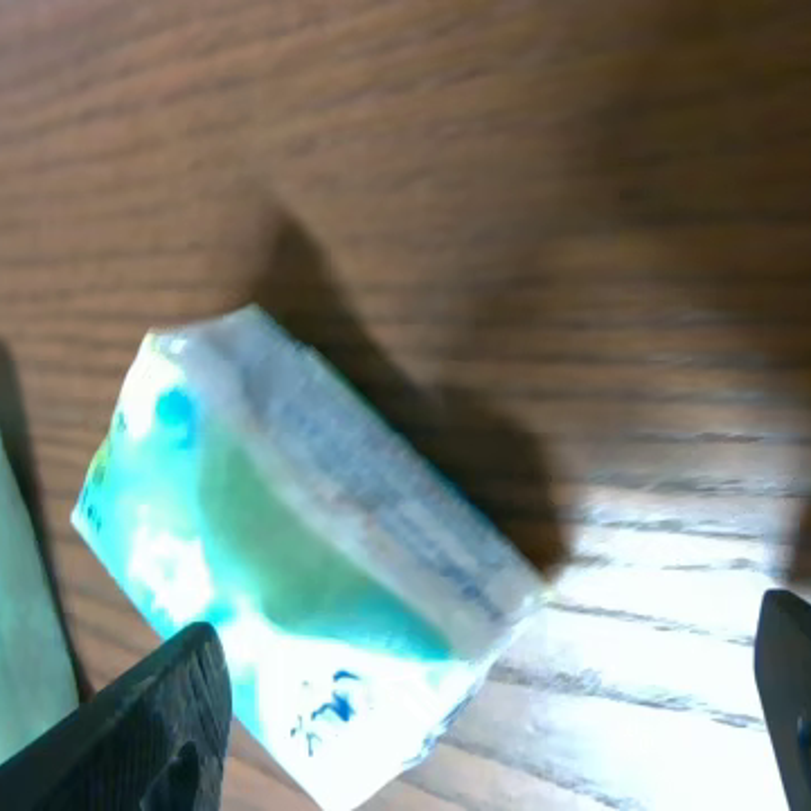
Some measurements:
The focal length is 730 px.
1. In gripper terms, how much left/right and up/down until the tool tip points at the teal pack at 273,526 (cm)? A rough figure will do. Don't use digits.
left three centimetres, then up one centimetre
2. If the hand keeps moving straight where it points, how far until the fingertips are level with the teal pack at 273,526 (cm)? A rough figure will do. Don't use digits.
two centimetres
